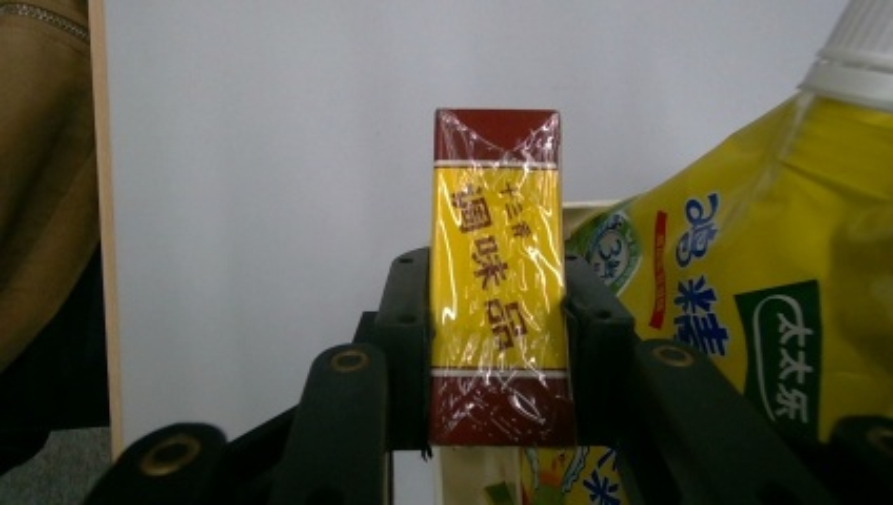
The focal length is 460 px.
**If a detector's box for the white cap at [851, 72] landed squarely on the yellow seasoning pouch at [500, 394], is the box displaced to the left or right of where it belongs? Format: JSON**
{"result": "left"}

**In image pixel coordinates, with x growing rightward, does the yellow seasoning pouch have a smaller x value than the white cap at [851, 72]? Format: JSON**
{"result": "yes"}

